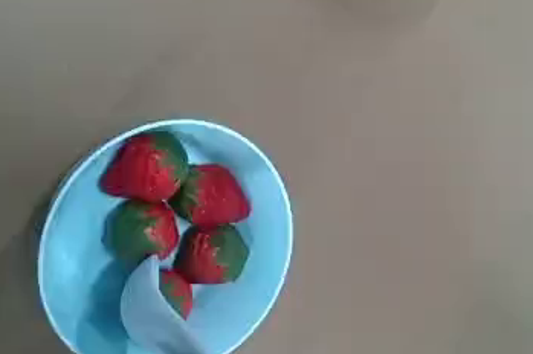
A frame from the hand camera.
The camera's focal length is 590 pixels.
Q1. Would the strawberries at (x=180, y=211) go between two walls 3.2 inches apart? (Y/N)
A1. Y

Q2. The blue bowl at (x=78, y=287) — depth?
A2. about 10.7 inches

